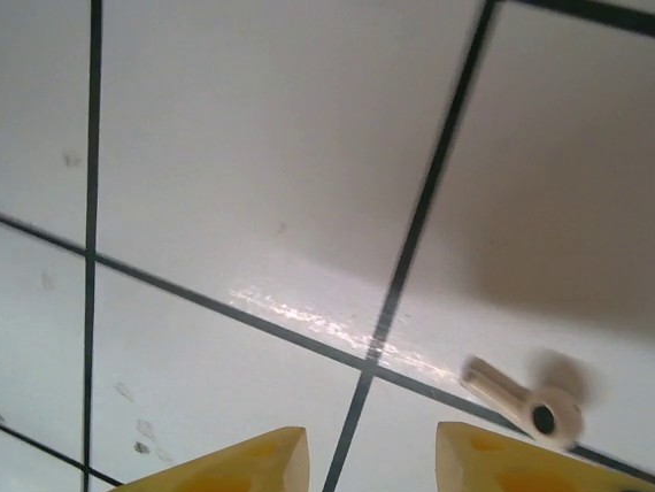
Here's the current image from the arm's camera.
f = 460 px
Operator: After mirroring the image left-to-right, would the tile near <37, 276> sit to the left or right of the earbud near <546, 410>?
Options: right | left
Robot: right
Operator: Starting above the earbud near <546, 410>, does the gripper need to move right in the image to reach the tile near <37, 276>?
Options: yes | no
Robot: no
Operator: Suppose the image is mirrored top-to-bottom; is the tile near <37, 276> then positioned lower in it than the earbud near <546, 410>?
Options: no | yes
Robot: yes
